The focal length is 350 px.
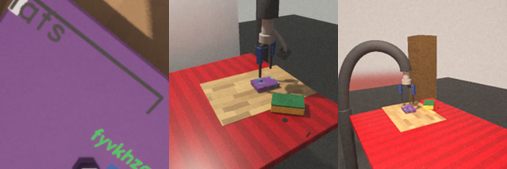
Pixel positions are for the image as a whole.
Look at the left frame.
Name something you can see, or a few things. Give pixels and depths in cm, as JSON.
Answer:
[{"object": "box", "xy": [72, 116], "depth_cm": 13.0}]

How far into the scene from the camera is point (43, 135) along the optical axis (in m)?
0.13

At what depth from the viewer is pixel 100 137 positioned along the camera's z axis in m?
0.14

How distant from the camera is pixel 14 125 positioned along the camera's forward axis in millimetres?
129

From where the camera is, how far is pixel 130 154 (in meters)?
0.14
